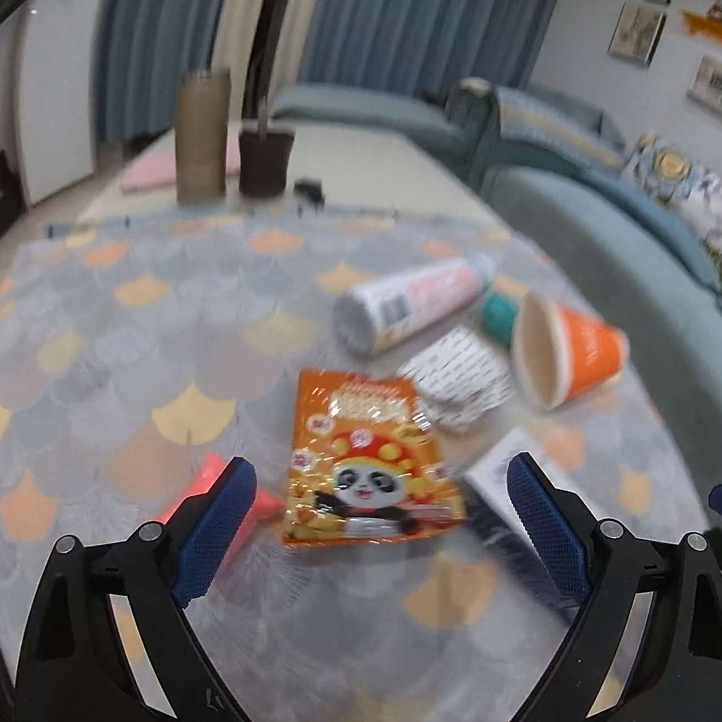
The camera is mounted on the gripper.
Q1. How far is the dark cup seen at x=266, y=161 located from the pink-white tube seen at x=410, y=303? [m]
A1. 0.299

Q2. Out of the tan cylinder and the orange panda snack bag, which is closer in?
A2. orange panda snack bag

Q3. What is the distance between the camera and the orange paper cup seen at x=571, y=350? [m]
A3. 0.243

Q4. What's the grasp width for the pink-white tube? [m]
A4. 0.049

Q5. Give me the direct distance from the white carton seen at x=499, y=500 to the tan cylinder seen at x=203, y=136. [m]
A5. 0.457

Q6. From the camera, how far is the crumpled printed wrapper? [m]
A6. 0.242

Q7. What depth does the camera see the white carton at? [m]
A7. 0.161

Q8. Of the dark cup seen at x=266, y=161 and the pink-white tube, which is a longer way from the camera?
A8. dark cup

